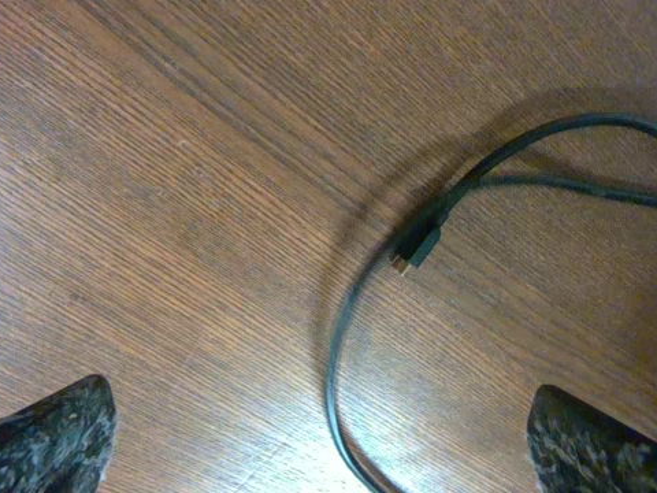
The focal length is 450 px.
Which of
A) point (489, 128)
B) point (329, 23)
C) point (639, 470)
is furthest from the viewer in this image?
point (489, 128)

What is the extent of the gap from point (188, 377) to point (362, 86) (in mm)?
150

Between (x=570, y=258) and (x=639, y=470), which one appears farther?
(x=570, y=258)

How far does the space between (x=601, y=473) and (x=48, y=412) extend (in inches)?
3.65

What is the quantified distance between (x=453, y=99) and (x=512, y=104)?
2.9 centimetres

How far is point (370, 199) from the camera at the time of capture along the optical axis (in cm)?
19.9

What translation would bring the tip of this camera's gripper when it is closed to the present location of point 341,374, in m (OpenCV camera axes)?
(0.007, 0.028, 0.122)

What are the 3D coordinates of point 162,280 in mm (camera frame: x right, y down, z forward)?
(-72, 14, 192)

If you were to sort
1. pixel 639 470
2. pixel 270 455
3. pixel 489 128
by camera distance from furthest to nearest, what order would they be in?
pixel 270 455, pixel 489 128, pixel 639 470

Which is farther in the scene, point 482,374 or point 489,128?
point 482,374

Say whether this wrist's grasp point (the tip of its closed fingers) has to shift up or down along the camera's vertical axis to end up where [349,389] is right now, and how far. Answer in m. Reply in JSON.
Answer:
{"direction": "down", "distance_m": 0.037}

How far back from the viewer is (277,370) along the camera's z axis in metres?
0.211

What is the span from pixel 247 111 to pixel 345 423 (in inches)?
6.16

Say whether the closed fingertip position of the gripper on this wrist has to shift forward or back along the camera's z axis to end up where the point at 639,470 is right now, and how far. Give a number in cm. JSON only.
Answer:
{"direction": "back", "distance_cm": 3.0}

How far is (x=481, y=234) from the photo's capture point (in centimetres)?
21.2

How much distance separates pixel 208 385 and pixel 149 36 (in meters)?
0.150

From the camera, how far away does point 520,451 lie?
248 mm

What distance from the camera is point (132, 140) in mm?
177

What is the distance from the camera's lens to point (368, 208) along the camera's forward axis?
200 millimetres

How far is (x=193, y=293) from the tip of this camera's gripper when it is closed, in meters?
0.117

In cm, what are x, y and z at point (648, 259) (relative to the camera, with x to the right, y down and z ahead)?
(16.9, 0.7, 23.2)

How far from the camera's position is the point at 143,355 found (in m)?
0.198

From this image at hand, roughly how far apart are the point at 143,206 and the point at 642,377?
280 millimetres

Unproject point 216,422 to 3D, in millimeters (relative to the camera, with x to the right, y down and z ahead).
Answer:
(-53, 84, 212)

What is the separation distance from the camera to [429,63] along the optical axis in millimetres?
189

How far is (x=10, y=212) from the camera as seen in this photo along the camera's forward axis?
0.575ft

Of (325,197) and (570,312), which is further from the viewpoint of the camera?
(570,312)
